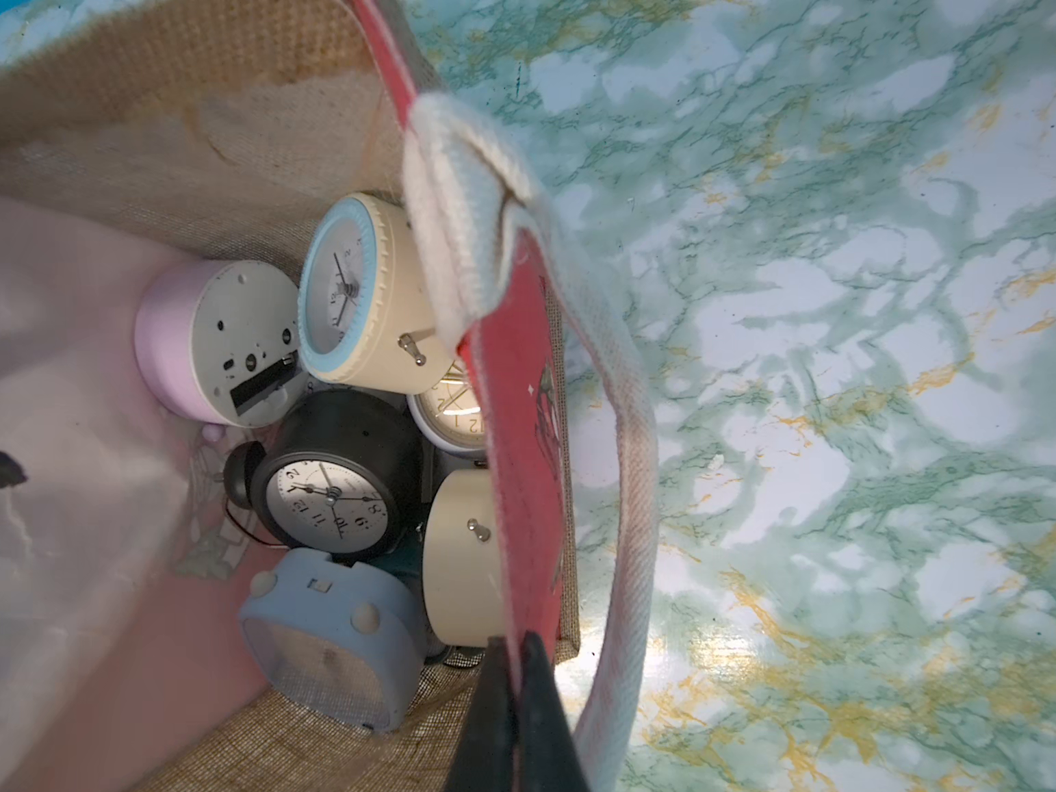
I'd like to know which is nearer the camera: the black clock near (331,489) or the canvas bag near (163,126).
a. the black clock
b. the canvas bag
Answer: b.
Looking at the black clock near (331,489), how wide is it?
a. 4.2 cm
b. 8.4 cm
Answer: b.
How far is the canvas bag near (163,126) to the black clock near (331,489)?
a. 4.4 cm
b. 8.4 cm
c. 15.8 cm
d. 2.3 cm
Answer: c.
